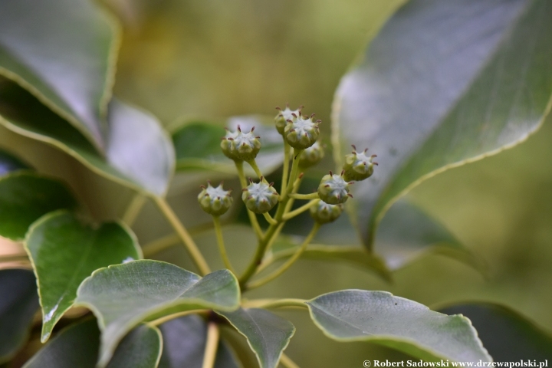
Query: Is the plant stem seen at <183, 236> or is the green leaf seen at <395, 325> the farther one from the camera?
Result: plant stem
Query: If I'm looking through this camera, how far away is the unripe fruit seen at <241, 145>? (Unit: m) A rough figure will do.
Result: 0.14
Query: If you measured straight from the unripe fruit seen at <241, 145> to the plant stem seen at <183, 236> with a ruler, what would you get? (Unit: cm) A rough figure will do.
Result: 5
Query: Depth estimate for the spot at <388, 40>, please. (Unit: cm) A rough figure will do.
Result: 20
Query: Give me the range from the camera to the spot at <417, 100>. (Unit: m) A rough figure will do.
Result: 0.18
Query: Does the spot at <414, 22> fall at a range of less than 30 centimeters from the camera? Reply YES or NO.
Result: YES
